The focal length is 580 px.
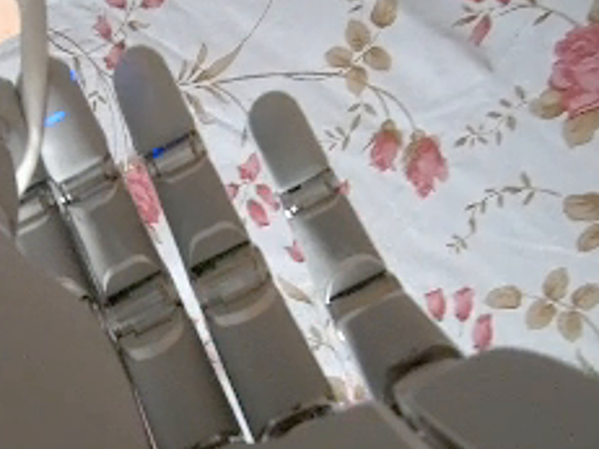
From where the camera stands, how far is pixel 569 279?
469 millimetres

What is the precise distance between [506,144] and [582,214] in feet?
0.215

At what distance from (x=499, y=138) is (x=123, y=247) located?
396 millimetres

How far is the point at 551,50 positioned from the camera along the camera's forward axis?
18.87 inches

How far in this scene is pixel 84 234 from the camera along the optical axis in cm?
12.9

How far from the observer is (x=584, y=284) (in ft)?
1.536

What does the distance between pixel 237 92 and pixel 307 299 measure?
171 mm

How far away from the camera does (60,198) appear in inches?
5.19

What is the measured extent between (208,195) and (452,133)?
0.376 metres

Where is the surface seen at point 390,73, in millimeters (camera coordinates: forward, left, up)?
(493, -60, 102)

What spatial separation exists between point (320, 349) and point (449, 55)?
0.222 meters

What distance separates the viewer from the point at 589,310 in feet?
1.531

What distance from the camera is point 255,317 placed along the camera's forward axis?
12.3cm

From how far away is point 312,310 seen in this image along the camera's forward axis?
494 millimetres

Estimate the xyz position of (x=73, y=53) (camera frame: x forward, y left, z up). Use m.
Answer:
(0.537, 0.216, 0.151)

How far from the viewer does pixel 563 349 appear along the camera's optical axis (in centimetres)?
46.7

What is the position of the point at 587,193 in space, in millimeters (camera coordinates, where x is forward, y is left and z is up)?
(472, -184, 15)
